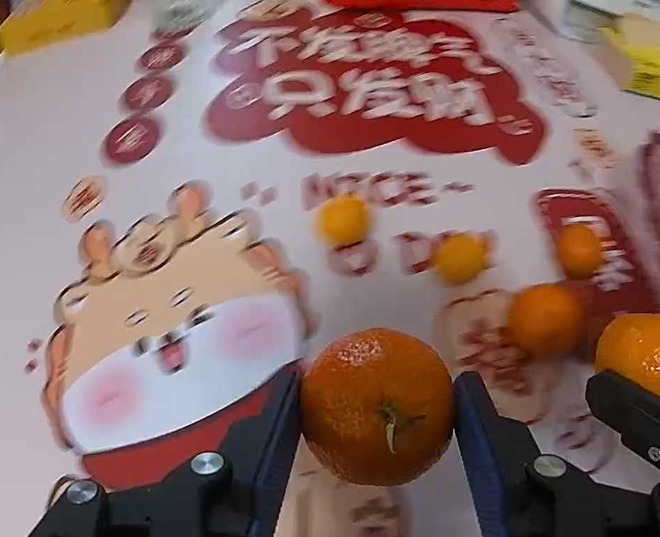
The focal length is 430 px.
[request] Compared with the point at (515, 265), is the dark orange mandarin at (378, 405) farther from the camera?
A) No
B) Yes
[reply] A) No
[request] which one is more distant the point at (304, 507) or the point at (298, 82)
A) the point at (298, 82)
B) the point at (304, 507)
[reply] A) the point at (298, 82)
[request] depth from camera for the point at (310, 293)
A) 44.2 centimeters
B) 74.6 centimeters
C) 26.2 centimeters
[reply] C) 26.2 centimeters
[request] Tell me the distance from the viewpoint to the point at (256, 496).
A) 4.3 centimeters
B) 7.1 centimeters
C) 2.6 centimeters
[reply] B) 7.1 centimeters
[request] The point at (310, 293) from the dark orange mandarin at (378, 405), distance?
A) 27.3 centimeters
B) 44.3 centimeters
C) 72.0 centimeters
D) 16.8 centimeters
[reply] D) 16.8 centimeters
